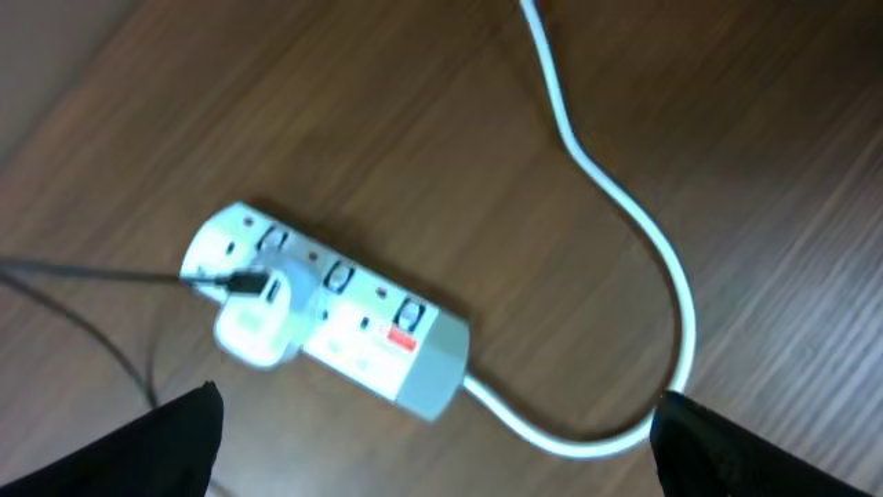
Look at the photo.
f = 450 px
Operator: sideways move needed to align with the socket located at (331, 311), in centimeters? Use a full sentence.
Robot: Lining my fingers up with the socket located at (331, 311) takes a sideways move of 7.1cm to the left.
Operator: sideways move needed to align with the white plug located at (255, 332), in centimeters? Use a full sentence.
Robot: Lining my fingers up with the white plug located at (255, 332) takes a sideways move of 11.0cm to the left.
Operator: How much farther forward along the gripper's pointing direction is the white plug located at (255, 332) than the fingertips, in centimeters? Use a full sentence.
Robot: In the gripper's forward direction, the gap from the tips to the white plug located at (255, 332) measures 15.0cm.
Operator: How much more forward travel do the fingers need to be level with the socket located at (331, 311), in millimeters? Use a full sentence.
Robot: Measured along the approach axis, the fingertips are short of the socket located at (331, 311) by 180mm.
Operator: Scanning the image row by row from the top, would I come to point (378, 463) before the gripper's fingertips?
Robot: No.
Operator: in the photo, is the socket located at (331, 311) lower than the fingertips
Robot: No.
